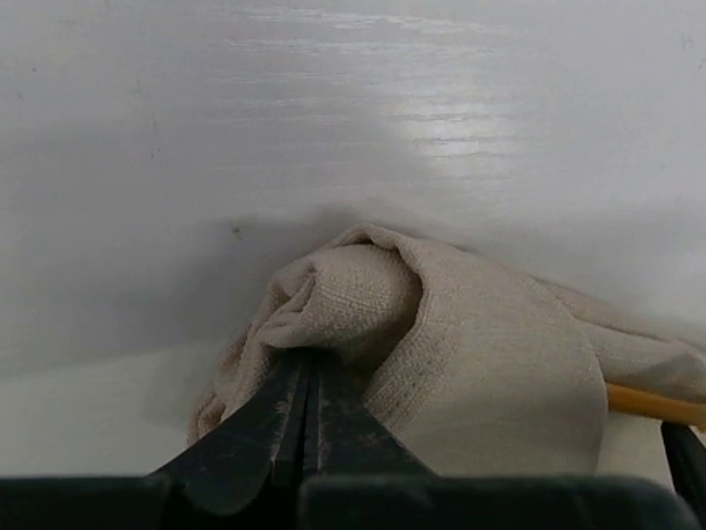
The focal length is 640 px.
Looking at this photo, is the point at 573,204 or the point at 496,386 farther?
the point at 573,204

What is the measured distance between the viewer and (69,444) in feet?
0.494

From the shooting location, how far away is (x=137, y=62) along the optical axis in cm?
11.3

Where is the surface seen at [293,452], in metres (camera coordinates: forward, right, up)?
(0.087, -0.008, -0.026)

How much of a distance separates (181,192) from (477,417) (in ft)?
0.280

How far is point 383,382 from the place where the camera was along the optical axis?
134 millimetres

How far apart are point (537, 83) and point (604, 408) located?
8.5cm

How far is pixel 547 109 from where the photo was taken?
0.153 metres

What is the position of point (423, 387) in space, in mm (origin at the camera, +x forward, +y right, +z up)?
(136, 15, -26)

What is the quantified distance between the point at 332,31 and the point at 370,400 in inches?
2.91

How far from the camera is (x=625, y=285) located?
0.658ft

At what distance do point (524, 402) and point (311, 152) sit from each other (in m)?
0.079

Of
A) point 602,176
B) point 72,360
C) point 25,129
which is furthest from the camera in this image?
point 602,176

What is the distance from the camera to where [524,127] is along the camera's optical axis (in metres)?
0.153

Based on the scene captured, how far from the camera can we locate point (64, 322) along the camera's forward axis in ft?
0.438

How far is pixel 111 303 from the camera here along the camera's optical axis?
135 millimetres

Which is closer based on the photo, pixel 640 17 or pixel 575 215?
pixel 640 17

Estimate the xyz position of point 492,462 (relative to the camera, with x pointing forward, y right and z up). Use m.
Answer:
(0.166, 0.037, -0.052)

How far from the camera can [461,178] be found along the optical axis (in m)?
0.154

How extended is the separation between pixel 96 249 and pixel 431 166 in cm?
7.6

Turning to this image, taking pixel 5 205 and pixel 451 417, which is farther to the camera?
pixel 451 417

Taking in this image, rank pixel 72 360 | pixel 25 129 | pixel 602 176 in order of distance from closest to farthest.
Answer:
pixel 25 129 < pixel 72 360 < pixel 602 176

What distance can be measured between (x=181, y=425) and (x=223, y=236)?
0.181 feet
